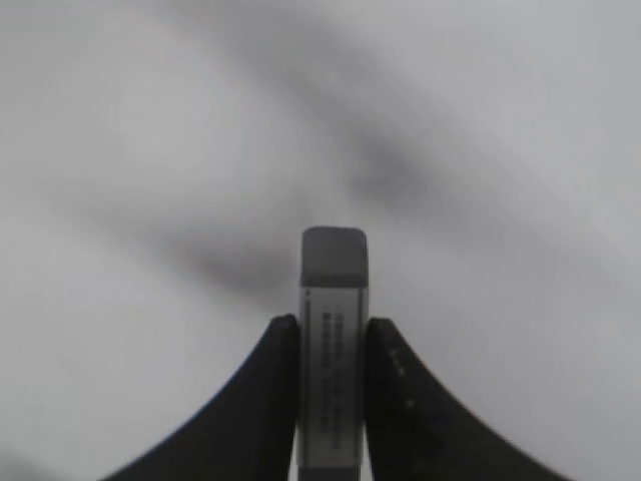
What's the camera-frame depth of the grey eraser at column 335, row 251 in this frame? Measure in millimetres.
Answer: 112
